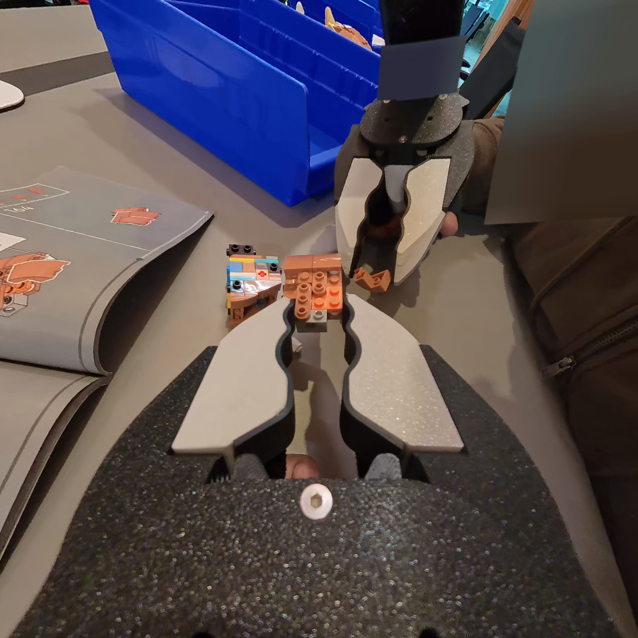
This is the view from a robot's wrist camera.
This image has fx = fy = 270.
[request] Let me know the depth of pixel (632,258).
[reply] 19.2 cm.
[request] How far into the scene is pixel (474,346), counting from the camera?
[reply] 23.2 cm.
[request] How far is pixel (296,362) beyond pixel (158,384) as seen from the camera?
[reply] 3.0 cm.
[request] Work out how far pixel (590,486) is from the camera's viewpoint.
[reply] 18.4 cm.
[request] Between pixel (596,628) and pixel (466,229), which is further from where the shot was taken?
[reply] Pixel (466,229).
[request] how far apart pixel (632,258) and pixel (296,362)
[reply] 25.0 cm.
